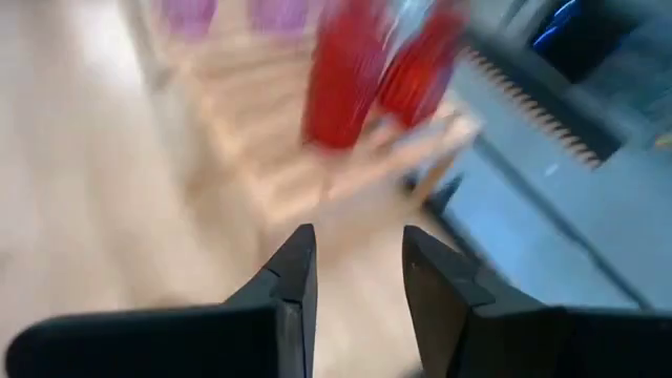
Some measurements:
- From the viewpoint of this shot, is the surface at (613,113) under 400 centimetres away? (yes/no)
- Yes
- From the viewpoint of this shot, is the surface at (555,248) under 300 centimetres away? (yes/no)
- Yes
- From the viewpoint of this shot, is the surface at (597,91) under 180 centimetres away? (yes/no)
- No
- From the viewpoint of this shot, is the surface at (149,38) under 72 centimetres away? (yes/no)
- Yes
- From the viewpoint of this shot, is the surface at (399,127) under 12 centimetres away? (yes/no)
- No
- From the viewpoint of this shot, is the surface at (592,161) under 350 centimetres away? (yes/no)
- Yes
